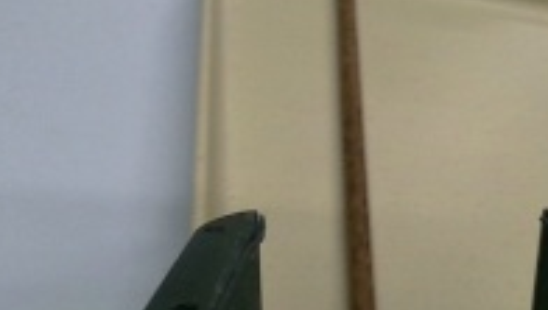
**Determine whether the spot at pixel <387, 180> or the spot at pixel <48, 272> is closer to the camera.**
The spot at pixel <48, 272>.

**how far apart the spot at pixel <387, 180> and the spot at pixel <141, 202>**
Approx. 6.8 cm.

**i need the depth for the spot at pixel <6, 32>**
Approx. 19.1 cm.

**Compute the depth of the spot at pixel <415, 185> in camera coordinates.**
Approx. 17.3 cm.

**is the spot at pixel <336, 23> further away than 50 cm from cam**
No.

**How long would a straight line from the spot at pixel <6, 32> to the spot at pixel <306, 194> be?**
Approx. 10.2 cm.

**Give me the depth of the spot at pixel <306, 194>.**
Approx. 16.2 cm.

